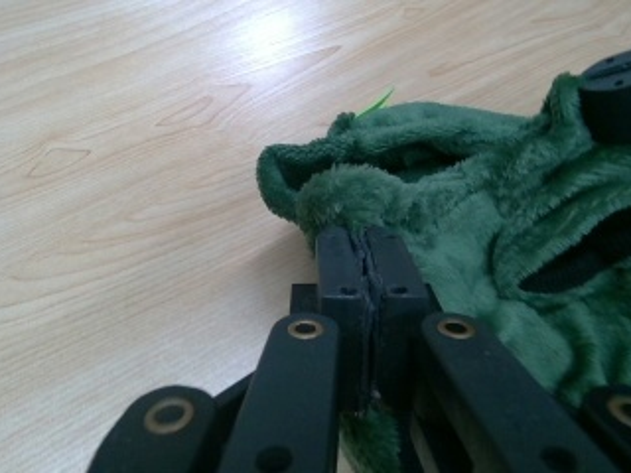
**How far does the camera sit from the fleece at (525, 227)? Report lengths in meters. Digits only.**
0.153

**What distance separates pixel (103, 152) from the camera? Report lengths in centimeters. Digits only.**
22.4

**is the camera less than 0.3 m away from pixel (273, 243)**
Yes.

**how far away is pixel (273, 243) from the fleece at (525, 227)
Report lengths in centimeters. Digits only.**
11.0

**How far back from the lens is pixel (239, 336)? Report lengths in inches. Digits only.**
7.2

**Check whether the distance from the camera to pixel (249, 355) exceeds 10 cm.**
Yes.

